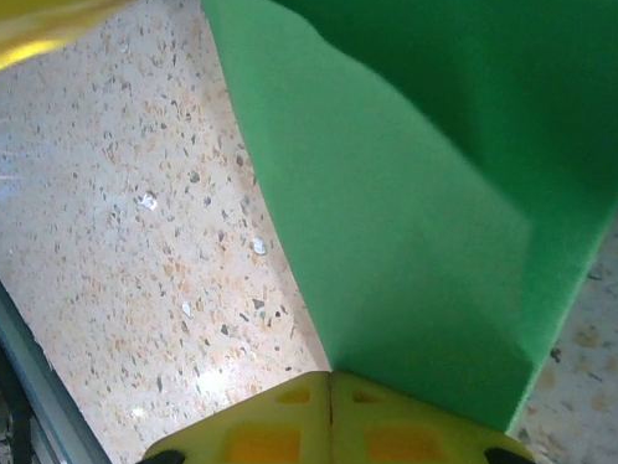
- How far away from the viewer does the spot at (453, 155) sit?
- About 6.8 centimetres from the camera.
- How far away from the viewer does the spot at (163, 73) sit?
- About 13.2 centimetres from the camera.
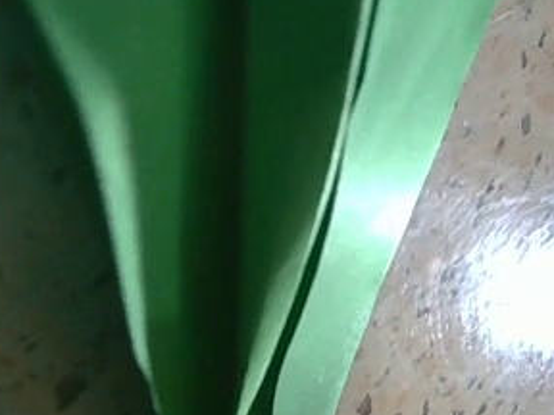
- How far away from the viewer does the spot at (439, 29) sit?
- About 8.2 centimetres from the camera.
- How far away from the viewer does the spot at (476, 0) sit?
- About 8.5 centimetres from the camera.
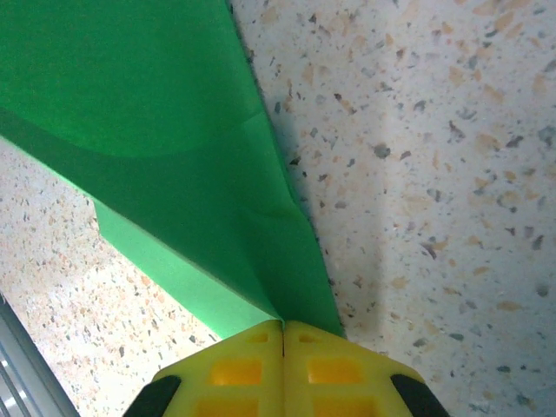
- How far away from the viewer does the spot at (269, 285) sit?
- About 9.3 centimetres from the camera.
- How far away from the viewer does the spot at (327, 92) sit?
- About 8.4 centimetres from the camera.
